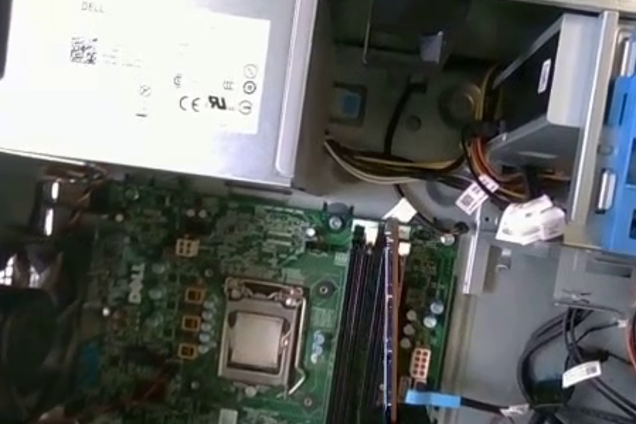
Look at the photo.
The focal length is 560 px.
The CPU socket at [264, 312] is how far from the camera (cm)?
It's roughly 35.8 centimetres from the lens.

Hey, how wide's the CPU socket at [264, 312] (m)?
0.050 metres or so.

